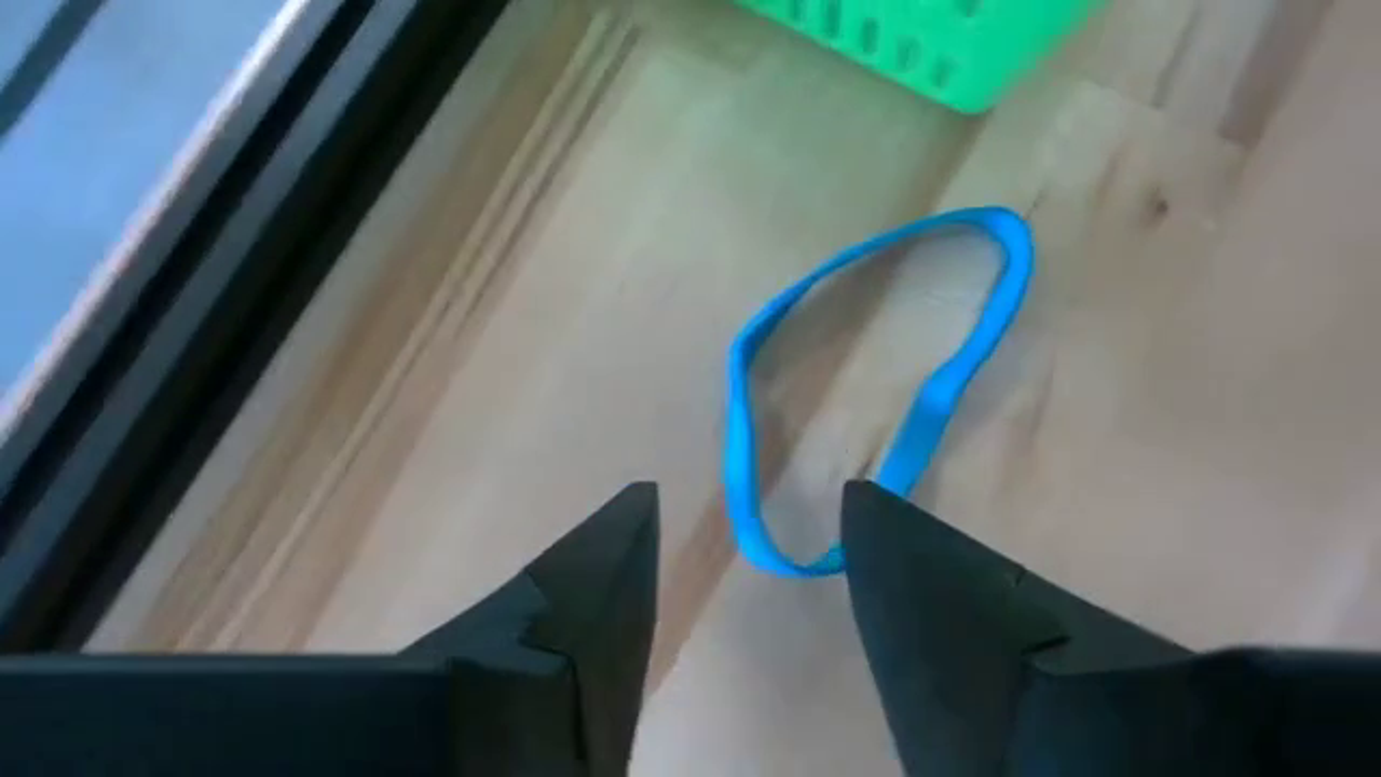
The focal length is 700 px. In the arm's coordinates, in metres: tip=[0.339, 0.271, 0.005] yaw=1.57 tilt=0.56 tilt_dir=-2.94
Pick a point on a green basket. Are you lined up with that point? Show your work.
Green basket: pixel (956, 46)
Where the gripper would land: (762, 517)
Gap right in the picture ≈ 0.032 m
Gap up in the picture ≈ 0.069 m
Picture right, in the arm's axes = (cos(yaw), sin(yaw)) = (cos(1.57), sin(1.57)) = (0.001, 1.000)
Picture up, in the arm's axes = (-sin(yaw), cos(yaw)) = (-1.000, 0.001)
Move = gap right * picture right + gap up * picture up = 0.032 * (0.001, 1.000) + 0.069 * (-1.000, 0.001) = (-0.069, 0.032) m
Target = tip + move = (0.339, 0.271) + (-0.069, 0.032) = (0.270, 0.303) m
Length of the move = sqrt((-0.069)^2 + 0.032^2) = 0.076 m
Lined up (within 0.02 m)? 0.076 >= 0.02, so no
